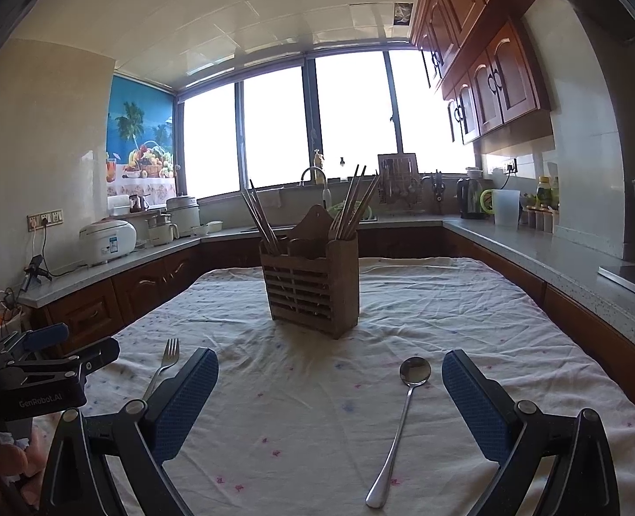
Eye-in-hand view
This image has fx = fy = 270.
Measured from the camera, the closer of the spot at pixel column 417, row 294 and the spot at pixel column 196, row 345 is the spot at pixel column 196, row 345.
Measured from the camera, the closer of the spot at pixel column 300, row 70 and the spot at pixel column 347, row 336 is the spot at pixel column 347, row 336.
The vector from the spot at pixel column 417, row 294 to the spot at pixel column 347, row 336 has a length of 20 centimeters.
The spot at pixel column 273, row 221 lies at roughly 204 centimeters from the camera.
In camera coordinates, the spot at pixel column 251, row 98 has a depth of 208 centimeters.
